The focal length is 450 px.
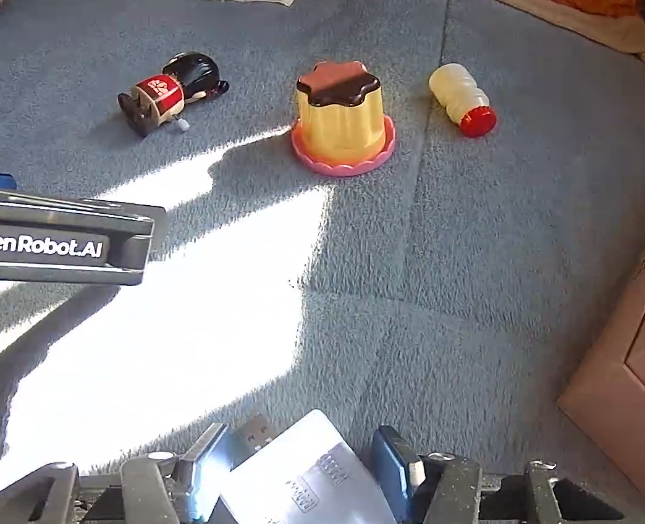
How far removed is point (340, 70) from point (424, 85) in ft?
0.272

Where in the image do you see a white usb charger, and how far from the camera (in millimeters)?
(313, 500), 144 millimeters

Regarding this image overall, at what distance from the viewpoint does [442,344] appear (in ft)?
0.616

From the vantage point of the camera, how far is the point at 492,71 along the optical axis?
29.3 centimetres

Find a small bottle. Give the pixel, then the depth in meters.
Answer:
(462, 99), 0.243 meters

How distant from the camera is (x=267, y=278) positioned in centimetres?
20.1

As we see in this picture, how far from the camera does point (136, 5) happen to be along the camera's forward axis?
1.117 feet

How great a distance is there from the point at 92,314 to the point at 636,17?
21.36 inches

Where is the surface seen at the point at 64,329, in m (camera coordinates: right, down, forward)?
(-0.114, 0.027, 0.181)

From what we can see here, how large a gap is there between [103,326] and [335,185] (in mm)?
130

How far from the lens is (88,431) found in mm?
158

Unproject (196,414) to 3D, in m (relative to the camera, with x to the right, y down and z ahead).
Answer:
(-0.049, 0.058, 0.167)

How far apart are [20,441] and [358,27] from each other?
1.105 ft

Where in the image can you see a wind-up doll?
[172, 91]

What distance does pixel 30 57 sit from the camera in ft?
0.969

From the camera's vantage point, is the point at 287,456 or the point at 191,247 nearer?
the point at 287,456

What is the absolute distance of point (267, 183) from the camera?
230 mm

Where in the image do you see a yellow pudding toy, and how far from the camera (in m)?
[344,122], 0.216 m

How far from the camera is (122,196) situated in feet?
0.724

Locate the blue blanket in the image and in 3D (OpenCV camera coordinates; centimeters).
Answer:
(419,254), at (4.5, -0.4, 21.1)

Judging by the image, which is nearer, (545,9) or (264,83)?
(264,83)

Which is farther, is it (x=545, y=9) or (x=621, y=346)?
(x=545, y=9)
